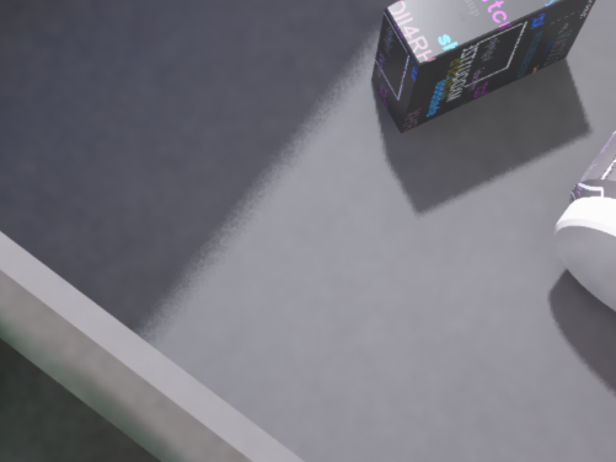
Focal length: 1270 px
Question: What is the depth value of the surface at x=328, y=37?
Answer: ~58.1 centimeters

Question: Determine the distance from the surface at x=53, y=369 to the box at pixel x=483, y=28.
Answer: ~21.5 centimeters

Question: Estimate depth: the surface at x=231, y=381.
Answer: ~53.1 centimeters

Question: What depth would a depth sensor at the camera report for the box at pixel x=483, y=28?
Answer: ~50.6 centimeters

Question: How much distance separates the camera from the surface at x=245, y=231?
Answer: ~55.1 centimeters

Question: How far away does the surface at x=564, y=154 sit from the point where this was shot?
Answer: ~56.7 centimeters

